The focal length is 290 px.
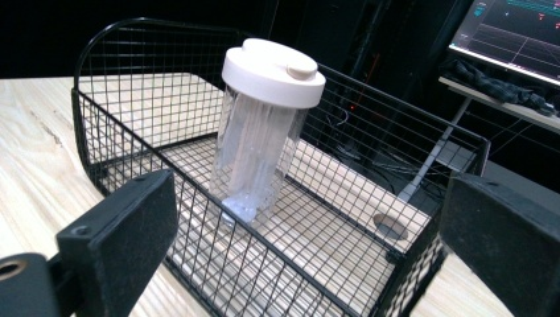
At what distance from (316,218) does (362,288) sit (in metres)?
0.10

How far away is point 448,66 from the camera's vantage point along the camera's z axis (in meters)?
1.28

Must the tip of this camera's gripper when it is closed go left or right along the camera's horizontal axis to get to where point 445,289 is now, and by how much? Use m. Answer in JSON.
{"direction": "right", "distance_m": 0.177}

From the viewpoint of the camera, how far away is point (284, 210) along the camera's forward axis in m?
0.36

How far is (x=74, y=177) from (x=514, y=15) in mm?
1884

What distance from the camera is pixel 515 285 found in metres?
0.07

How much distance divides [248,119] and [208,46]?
4.424 feet

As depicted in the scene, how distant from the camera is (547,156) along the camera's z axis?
1.42 metres

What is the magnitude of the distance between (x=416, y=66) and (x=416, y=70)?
0.02 metres

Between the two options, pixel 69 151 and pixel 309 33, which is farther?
pixel 309 33

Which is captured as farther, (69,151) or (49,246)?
(69,151)

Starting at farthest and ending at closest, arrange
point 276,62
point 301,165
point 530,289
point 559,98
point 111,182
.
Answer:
point 559,98
point 301,165
point 111,182
point 276,62
point 530,289

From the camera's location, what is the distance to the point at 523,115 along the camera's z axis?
3.794 feet

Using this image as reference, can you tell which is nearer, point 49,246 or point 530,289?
point 530,289

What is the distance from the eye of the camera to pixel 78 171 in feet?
1.05

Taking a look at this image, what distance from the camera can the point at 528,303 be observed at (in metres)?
0.06

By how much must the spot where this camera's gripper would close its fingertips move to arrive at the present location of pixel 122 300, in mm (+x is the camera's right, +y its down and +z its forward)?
(-44, 25, -49)

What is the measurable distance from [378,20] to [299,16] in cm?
41.8

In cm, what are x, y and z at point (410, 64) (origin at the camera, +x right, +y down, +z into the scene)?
(66.4, -48.0, 145.4)

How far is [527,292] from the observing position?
0.06 meters

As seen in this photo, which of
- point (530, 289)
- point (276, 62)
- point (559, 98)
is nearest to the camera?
point (530, 289)

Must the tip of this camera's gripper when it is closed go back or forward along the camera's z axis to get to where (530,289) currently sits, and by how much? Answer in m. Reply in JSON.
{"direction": "back", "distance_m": 0.049}

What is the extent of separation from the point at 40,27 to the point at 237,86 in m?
1.05

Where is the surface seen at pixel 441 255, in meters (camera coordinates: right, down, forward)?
(0.081, 0.048, 0.142)

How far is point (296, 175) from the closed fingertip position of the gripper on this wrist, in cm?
31.1

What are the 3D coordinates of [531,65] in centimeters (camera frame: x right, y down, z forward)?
(123.0, -45.4, 139.3)

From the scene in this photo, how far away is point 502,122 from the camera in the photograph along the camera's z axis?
151.6 centimetres
